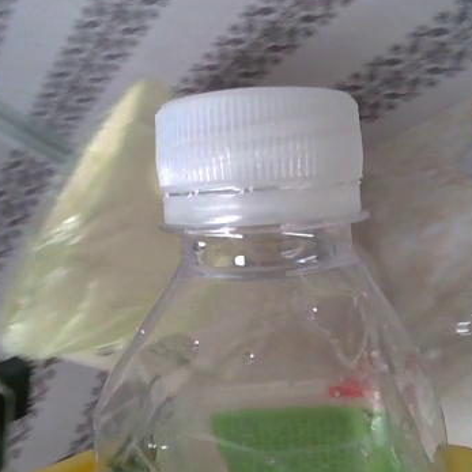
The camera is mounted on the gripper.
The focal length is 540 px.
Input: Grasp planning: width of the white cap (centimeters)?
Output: 2.2 cm wide.
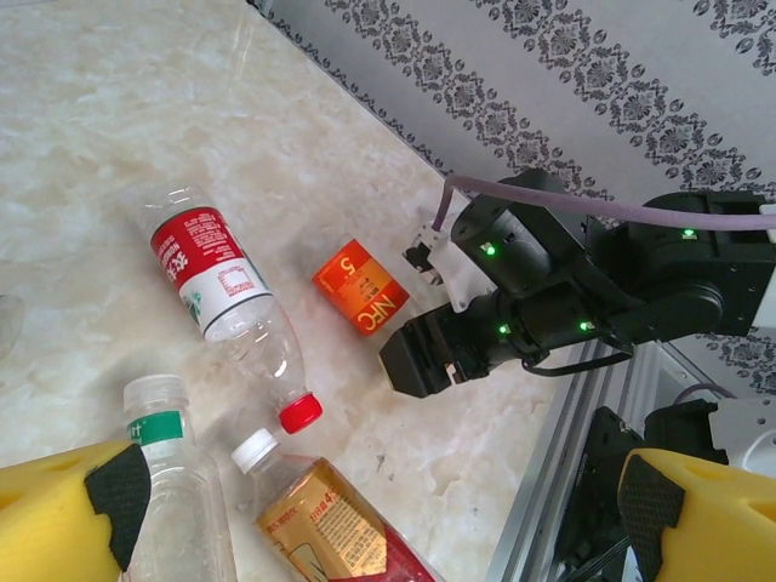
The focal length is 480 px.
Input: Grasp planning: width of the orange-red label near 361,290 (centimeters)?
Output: 7.3 cm wide.
